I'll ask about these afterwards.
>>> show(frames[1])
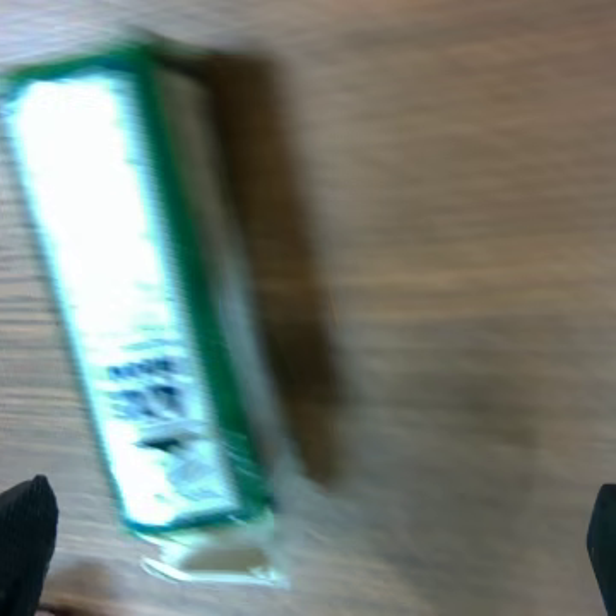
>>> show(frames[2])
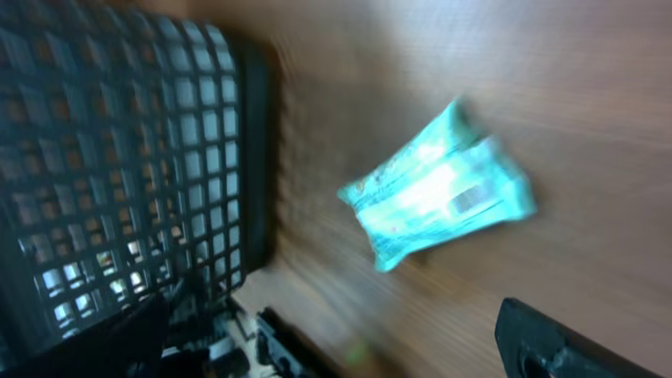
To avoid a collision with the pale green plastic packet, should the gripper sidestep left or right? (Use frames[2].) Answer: left
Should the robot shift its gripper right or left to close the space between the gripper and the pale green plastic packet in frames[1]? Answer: left
